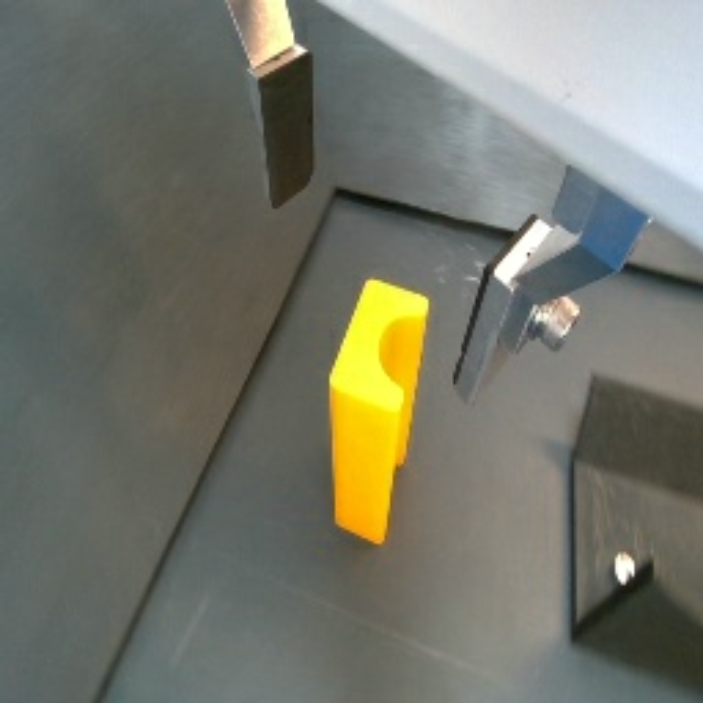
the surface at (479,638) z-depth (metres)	0.213
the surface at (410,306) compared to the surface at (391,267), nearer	surface at (410,306)
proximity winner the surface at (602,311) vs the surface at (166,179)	surface at (166,179)
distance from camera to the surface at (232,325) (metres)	0.280
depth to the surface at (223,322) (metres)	0.276
